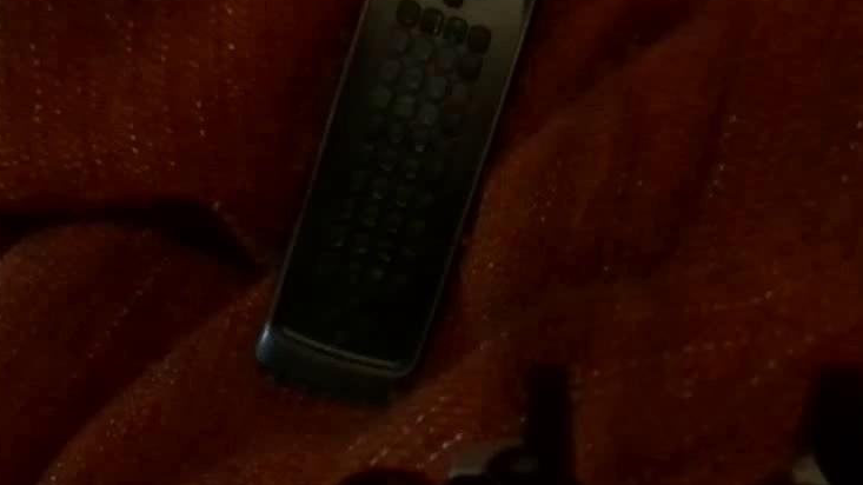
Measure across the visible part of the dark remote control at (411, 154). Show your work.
Real span ≈ 5.0 cm
Edge pixels: (326, 127), (481, 176)
Span in the image = √((481 - 326)² + (176 - 127)²) = 163 px
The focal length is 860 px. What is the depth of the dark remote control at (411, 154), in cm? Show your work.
Distance from the camera = focal length × real span / span in the image = 860 × 5.0 / 163 = 26.4 cm
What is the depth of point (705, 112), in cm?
22.6
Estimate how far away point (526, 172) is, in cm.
25.7
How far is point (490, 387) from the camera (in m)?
0.193
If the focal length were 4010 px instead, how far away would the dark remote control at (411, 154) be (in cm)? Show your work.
Distance from the camera = focal length × real span / span in the image = 4010 × 5.0 / 163 = 123.0 cm
